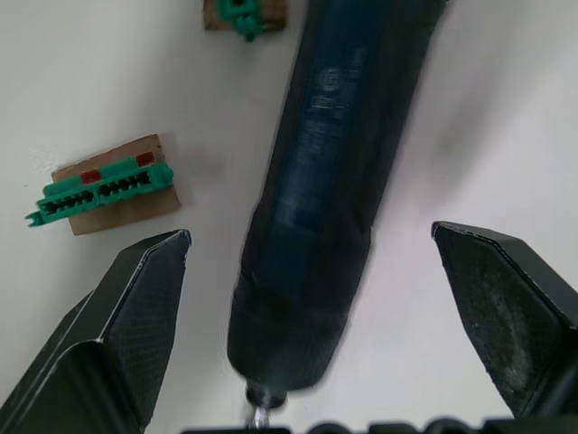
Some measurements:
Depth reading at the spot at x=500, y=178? 11.0 centimeters
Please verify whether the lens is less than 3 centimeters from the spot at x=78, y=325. no
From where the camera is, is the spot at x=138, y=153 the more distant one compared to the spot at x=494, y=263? yes
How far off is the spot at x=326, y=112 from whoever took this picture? 8.9 centimeters
